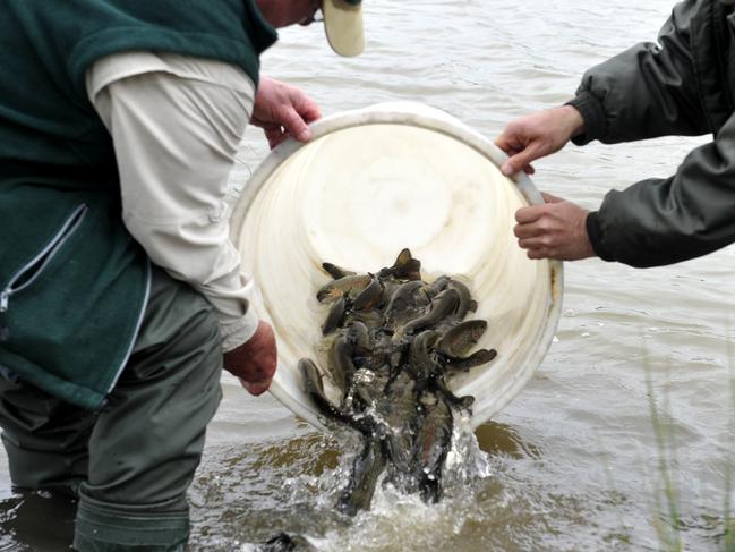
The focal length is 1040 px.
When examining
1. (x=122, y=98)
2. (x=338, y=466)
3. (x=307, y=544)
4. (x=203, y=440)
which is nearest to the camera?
(x=122, y=98)

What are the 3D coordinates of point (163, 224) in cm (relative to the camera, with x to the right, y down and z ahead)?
(-48, -12, 246)

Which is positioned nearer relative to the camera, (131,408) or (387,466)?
(131,408)

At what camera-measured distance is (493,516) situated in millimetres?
3605

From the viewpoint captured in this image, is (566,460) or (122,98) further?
(566,460)

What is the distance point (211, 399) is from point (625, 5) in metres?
11.2

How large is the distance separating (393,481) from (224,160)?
155cm

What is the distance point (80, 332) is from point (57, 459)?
97 centimetres

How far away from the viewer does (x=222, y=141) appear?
249 centimetres

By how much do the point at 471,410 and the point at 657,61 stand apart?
4.98 ft

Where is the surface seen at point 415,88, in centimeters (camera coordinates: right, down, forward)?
(43, -169, 940)

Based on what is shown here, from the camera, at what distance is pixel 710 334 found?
5.21 meters

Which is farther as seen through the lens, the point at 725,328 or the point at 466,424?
the point at 725,328

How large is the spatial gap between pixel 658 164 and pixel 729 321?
242 cm

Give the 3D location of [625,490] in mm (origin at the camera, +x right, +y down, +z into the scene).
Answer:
(944, 783, 3811)

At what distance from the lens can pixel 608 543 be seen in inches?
136

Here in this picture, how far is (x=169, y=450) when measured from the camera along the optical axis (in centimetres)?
263

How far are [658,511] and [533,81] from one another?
6835 millimetres

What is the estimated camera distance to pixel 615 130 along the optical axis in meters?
4.02

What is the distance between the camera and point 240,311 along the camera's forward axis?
2.84 metres

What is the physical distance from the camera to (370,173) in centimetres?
453

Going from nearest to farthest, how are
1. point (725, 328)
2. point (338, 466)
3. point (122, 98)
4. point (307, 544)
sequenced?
point (122, 98), point (307, 544), point (338, 466), point (725, 328)

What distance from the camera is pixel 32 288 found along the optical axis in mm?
2439
